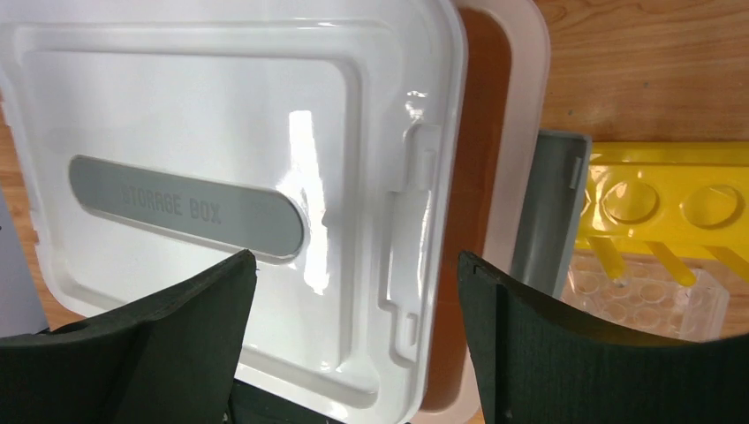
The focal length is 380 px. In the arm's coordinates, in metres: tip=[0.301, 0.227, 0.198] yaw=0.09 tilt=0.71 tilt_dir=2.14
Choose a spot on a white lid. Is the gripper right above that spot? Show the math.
White lid: at (279, 101)
Spot straight below the gripper: (373, 245)
Error right in the image ≈ -0.043 m
Error up in the image ≈ 0.061 m
Image right, in the arm's axes = (cos(yaw), sin(yaw)) = (cos(0.09), sin(0.09)) = (0.996, 0.090)
Image up, in the arm's axes = (-sin(yaw), cos(yaw)) = (-0.090, 0.996)
Move = error right × image right + error up × image up = -0.043 × (0.996, 0.090) + 0.061 × (-0.090, 0.996) = (-0.048, 0.057) m
New position = tip + move = (0.301, 0.227) + (-0.048, 0.057) = (0.253, 0.284) m
Distance to move = √((-0.048)² + 0.057²) = 0.075 m
Lined up (within 0.02 m)? 0.075 ≥ 0.02, so no
